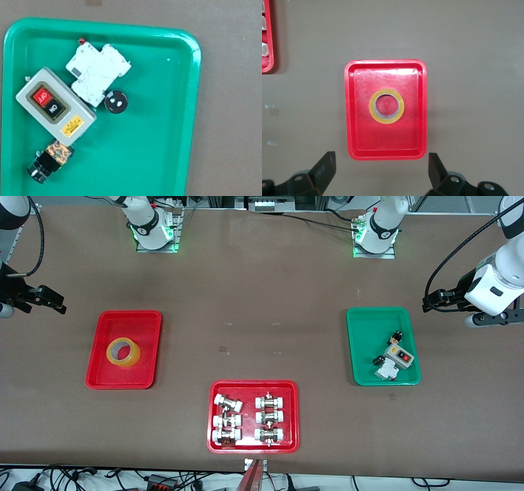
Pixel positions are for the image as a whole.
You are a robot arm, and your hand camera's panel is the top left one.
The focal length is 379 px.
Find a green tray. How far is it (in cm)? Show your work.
Position in the image: (157, 189)
Edge pixels: (0, 131), (191, 146)
Size in pixels = sqrt((191 - 0)^2 + (146 - 131)^2) = 192 px
Real size ≈ 26.6 cm
Depth = focal length * real size / size in pixels = 379 * 26.6 / 192 = 52.5 cm
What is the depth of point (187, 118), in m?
0.516
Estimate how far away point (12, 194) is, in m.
0.551
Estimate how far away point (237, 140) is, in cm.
55.0
